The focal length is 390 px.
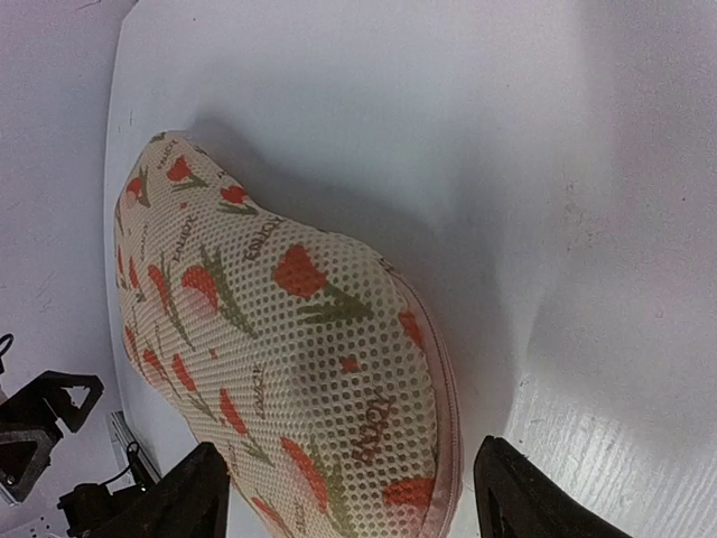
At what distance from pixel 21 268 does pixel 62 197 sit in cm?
12.8

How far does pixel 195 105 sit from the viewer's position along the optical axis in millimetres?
267

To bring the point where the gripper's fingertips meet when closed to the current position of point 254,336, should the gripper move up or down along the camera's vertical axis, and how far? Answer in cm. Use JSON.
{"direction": "up", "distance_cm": 2.8}

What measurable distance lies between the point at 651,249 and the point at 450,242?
70 millimetres

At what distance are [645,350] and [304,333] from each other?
0.353ft

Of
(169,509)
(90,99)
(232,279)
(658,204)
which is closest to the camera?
(169,509)

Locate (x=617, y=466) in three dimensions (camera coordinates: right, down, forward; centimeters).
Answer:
(9.1, 6.7, 9.7)

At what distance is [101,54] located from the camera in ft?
1.51

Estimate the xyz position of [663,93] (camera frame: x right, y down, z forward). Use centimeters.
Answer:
(9.3, -5.2, 7.9)

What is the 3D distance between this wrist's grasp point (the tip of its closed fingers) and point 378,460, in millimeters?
11

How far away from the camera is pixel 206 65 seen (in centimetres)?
25.2

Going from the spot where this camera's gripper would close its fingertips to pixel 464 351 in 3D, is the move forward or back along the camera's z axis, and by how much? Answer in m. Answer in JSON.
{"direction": "forward", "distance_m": 0.043}

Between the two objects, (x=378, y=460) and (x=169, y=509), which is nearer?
(x=169, y=509)

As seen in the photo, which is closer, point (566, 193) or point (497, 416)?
point (566, 193)

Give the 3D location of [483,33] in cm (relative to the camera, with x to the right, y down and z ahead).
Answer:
(4.8, -8.6, 11.6)

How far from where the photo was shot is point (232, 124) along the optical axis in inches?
9.03

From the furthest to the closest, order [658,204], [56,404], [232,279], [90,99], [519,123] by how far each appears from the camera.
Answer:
[90,99] > [56,404] > [232,279] > [519,123] > [658,204]

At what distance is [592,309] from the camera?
0.341ft

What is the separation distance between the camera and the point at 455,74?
0.13m

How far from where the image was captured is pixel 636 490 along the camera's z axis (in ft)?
0.30

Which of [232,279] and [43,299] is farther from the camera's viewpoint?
[43,299]

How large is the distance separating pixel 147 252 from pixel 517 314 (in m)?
0.18

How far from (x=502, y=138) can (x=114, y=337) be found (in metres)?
0.63

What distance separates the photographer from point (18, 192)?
1.370ft

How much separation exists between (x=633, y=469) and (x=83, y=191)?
686mm

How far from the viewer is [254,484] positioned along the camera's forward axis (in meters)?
0.15

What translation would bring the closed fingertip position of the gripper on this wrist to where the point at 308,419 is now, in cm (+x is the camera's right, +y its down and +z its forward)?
(-1.3, -0.6, 1.6)
